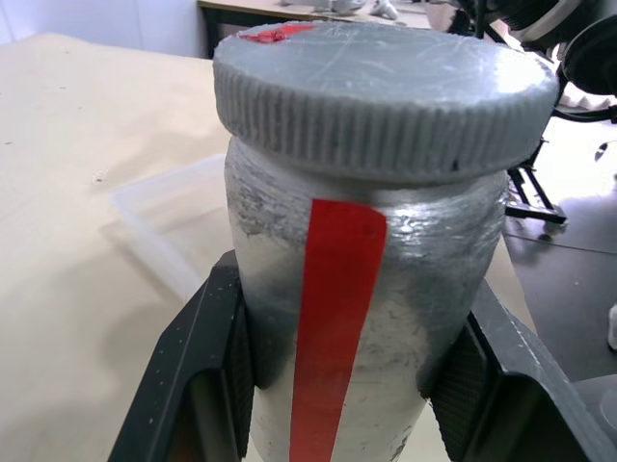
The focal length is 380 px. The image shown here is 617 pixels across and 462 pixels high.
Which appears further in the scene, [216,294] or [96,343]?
[96,343]

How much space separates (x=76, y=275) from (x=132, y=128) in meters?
0.218

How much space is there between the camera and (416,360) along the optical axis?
0.064 metres

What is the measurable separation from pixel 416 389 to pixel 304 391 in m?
0.021

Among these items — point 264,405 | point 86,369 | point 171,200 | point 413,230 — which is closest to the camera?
point 413,230

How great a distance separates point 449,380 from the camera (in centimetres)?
7.0

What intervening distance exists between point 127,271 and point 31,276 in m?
0.054

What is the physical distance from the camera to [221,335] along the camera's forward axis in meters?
0.062

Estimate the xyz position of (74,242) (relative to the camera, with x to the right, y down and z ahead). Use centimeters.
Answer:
(-15.3, 0.7, 24.7)

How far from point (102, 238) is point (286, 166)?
239 millimetres

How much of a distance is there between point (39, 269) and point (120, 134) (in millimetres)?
197

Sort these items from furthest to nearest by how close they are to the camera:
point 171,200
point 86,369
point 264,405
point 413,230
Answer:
1. point 171,200
2. point 86,369
3. point 264,405
4. point 413,230

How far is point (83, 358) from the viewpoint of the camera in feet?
0.603

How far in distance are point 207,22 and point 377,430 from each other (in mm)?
1159

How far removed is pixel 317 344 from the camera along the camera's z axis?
0.060 m

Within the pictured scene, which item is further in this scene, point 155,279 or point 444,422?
point 155,279

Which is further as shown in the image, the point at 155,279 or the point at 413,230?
the point at 155,279

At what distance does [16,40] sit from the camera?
60.8 centimetres

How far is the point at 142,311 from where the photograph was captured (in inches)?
8.24

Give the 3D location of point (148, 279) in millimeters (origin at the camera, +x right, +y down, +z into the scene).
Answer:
(-95, 29, 227)

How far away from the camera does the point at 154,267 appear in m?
0.235

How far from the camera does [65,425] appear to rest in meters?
0.160

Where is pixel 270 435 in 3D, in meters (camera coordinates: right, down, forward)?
(-0.008, 0.045, 0.084)
